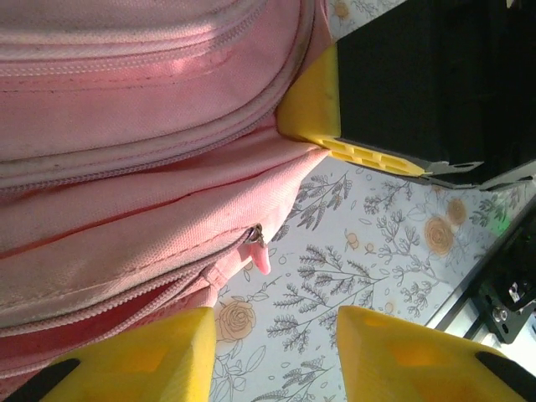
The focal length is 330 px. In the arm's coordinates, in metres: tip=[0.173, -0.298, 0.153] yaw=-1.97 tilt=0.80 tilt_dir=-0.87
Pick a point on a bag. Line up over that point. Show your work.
Bag: at (152, 176)
Where the gripper would land: (210, 305)
Error right in the image ≈ -0.035 m
Error up in the image ≈ 0.048 m
Image right, in the arm's axes = (cos(yaw), sin(yaw)) = (cos(-1.97), sin(-1.97)) = (-0.389, -0.921)
Image up, in the arm's axes = (-sin(yaw), cos(yaw)) = (0.921, -0.389)
Move = error right × image right + error up × image up = -0.035 × (-0.389, -0.921) + 0.048 × (0.921, -0.389) = (0.058, 0.014) m
New position = tip + move = (0.173, -0.298) + (0.058, 0.014) = (0.231, -0.284) m
Distance to move = √(0.058² + 0.014²) = 0.060 m
Lined up already (within 0.02 m)? 0.060 ≥ 0.02, so no
